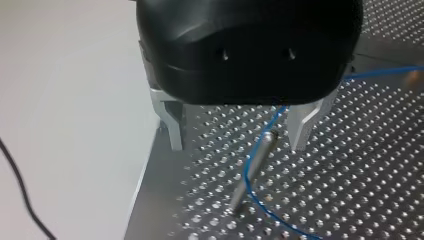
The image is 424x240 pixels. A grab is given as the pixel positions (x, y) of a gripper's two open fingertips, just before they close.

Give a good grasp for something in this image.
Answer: [[243, 143], [281, 162]]

